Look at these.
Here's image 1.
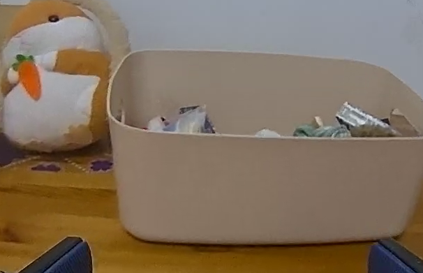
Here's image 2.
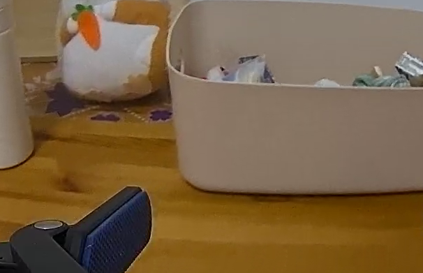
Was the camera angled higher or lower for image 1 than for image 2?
Higher
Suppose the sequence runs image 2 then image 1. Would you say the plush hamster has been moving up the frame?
No
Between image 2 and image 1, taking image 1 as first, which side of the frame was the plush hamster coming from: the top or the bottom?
The bottom
